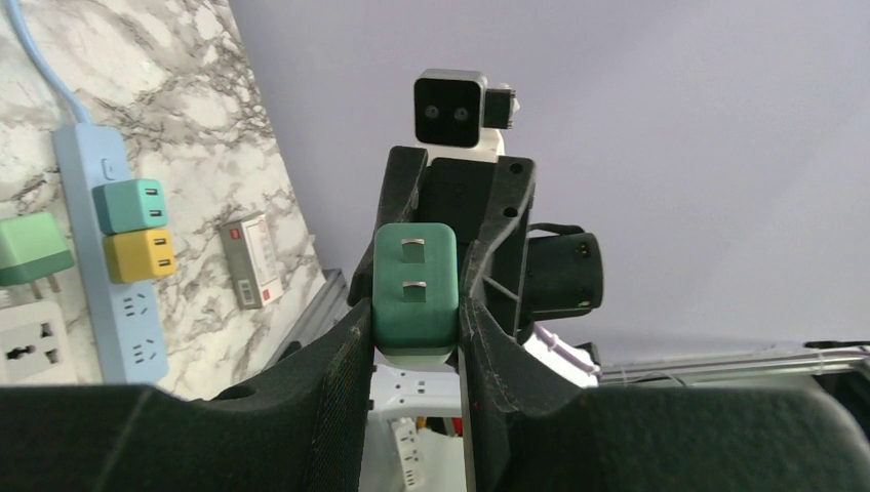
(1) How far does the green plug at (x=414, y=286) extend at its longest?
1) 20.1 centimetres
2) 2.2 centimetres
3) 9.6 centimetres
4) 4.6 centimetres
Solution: 4
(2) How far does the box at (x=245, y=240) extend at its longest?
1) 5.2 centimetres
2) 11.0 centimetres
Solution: 2
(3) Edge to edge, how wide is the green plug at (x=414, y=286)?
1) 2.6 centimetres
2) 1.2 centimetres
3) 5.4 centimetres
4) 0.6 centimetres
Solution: 1
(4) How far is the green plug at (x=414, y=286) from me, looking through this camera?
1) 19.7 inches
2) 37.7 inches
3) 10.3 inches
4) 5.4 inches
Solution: 4
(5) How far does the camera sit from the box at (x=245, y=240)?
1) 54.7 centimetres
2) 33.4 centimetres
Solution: 1
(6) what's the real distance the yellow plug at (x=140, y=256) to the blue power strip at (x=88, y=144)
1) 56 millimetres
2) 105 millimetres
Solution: 2
